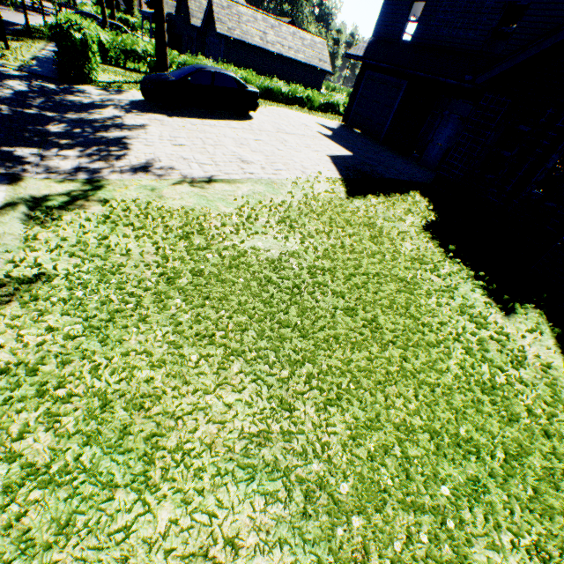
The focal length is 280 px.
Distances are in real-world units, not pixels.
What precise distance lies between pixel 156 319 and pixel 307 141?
34.7 ft

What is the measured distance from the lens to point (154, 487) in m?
2.53

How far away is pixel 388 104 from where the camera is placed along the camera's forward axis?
1563cm

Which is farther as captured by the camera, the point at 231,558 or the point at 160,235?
the point at 160,235

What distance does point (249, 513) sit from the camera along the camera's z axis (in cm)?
254

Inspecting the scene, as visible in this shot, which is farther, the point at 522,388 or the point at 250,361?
the point at 522,388

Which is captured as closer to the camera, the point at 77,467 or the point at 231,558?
the point at 231,558

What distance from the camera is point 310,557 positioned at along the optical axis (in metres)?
2.40

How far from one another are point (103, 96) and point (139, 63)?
10659 mm

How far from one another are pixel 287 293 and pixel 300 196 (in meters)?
4.26

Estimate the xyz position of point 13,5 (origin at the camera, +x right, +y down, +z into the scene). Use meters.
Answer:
(-11.83, -12.18, 12.43)

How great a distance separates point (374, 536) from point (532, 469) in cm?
202

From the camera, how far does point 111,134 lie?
850cm

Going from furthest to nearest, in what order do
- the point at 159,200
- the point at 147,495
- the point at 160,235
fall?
the point at 159,200, the point at 160,235, the point at 147,495

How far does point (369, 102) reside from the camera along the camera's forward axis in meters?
16.7

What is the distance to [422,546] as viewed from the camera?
2521mm

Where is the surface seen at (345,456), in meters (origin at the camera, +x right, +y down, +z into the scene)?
(0.67, 1.83, 2.95)

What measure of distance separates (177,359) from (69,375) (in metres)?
1.10

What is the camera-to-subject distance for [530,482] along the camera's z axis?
9.86 feet

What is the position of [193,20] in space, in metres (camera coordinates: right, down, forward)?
(-9.00, -26.57, 28.67)

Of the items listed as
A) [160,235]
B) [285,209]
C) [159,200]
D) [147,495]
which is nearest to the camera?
[147,495]

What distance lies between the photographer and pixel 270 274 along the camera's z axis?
4762 mm

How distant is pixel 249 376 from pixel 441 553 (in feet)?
7.82
